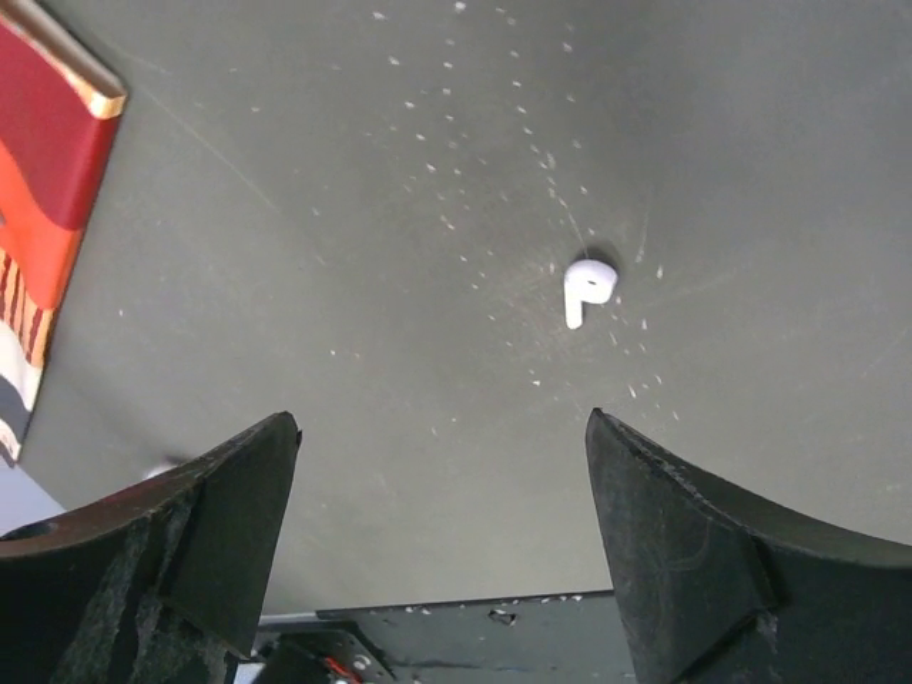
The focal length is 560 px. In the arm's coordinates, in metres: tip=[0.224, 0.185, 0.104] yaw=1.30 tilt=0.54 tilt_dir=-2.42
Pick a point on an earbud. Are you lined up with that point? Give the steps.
Earbud: at (590, 281)
Spot straight below the gripper: (552, 281)
Error right in the image ≈ 0.017 m
Error up in the image ≈ 0.009 m
Image right, in the arm's axes = (cos(yaw), sin(yaw)) = (cos(1.30), sin(1.30)) = (0.267, 0.964)
Image up, in the arm's axes = (-sin(yaw), cos(yaw)) = (-0.964, 0.267)
Move = error right * image right + error up * image up = 0.017 * (0.267, 0.964) + 0.009 * (-0.964, 0.267) = (-0.004, 0.019) m
New position = tip + move = (0.224, 0.185) + (-0.004, 0.019) = (0.220, 0.204) m
Length of the move = sqrt((-0.004)^2 + 0.019^2) = 0.019 m
Lined up (within 0.02 m)? 0.019 < 0.02, so yes
